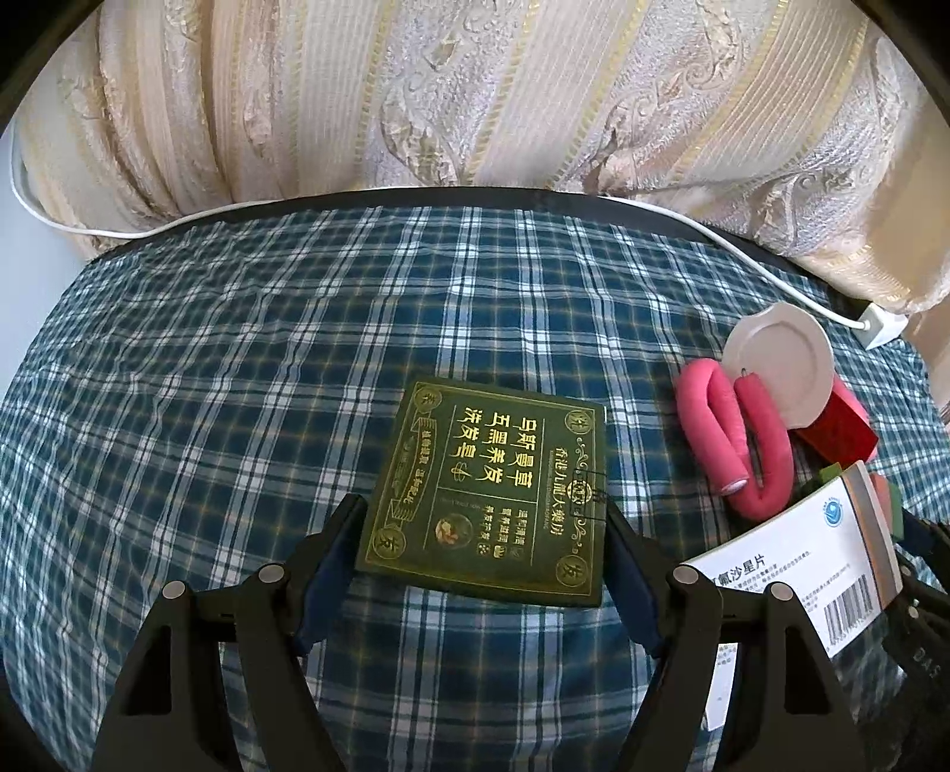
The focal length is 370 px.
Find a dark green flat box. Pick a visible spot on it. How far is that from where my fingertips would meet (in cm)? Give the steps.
Where the fingertips would meet: at (475, 498), depth ≈ 13.1 cm
Dark green flat box: at (487, 487), depth ≈ 9.7 cm
Ahead = object depth - fingertip depth = 9.7 - 13.1 = -3.4 cm
Right of the fingertips ≈ 0.3 cm
Down from the fingertips ≈ -1.2 cm
Distance = √(ahead² + right² + down²) = √((-3.4)² + 0.3² + (-1.2)²) = 3.6 cm
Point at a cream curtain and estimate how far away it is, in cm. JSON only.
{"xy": [475, 89], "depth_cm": 19.6}
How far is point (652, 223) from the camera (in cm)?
25.9
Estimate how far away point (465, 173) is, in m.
0.27
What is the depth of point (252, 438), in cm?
13.5
